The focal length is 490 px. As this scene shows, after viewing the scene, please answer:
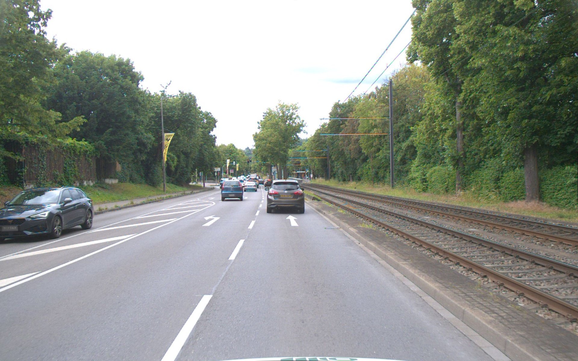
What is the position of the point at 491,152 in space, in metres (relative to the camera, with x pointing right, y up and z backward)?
(11.53, 1.39, -28.36)

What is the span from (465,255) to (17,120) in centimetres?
2413

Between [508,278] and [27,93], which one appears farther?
[27,93]

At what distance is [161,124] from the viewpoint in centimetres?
5938

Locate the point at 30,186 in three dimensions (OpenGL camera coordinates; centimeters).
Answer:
(-1591, -51, -2941)

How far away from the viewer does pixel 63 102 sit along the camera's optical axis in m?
39.4

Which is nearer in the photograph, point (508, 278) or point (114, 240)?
point (508, 278)

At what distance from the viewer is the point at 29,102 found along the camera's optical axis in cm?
2604

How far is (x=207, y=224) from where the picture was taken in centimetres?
1694

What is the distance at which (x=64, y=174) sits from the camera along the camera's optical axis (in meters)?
34.3

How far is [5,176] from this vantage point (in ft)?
92.6

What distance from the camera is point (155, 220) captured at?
19.2 meters

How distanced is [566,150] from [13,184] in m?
29.4

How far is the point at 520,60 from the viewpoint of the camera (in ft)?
69.4

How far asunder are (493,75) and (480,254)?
13.8 metres

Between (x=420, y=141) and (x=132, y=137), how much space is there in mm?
25516

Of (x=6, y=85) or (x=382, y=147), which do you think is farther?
(x=382, y=147)

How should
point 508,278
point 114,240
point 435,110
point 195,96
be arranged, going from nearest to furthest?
point 508,278 < point 114,240 < point 435,110 < point 195,96

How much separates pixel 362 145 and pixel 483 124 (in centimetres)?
3832

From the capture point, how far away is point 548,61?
20338mm

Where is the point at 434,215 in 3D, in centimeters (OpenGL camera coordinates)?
(609, -157, -2103)

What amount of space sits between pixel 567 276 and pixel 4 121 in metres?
27.9

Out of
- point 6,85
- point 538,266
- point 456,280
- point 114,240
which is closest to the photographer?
point 456,280
